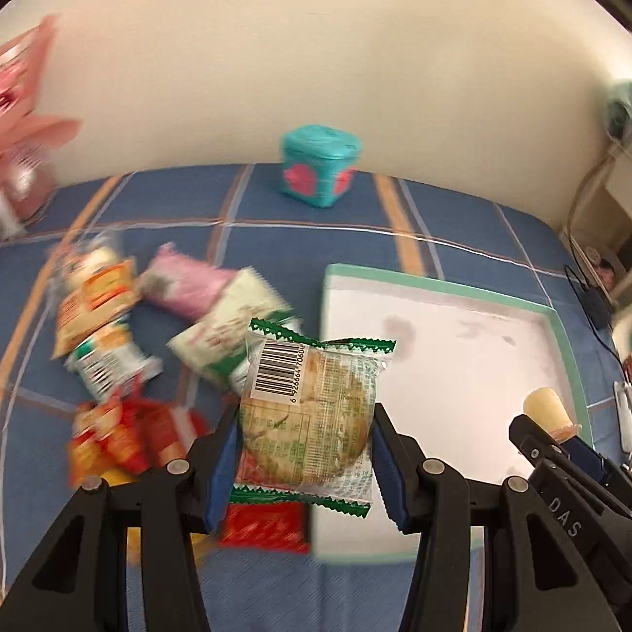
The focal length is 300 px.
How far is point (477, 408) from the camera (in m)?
0.228
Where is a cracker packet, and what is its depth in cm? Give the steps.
Location: (309, 394)
Edges: (239, 409), (369, 429)
Span in pixels = √((369 − 239)² + (429 − 409)²) = 132 px
Actual span ≈ 4.9 cm
Depth = focal length × actual span ÷ span in pixels = 300 × 4.9 ÷ 132 = 11.1 cm
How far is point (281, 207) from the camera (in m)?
0.339
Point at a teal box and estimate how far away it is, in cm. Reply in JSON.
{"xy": [321, 156], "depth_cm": 28.4}
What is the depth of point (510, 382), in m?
0.244
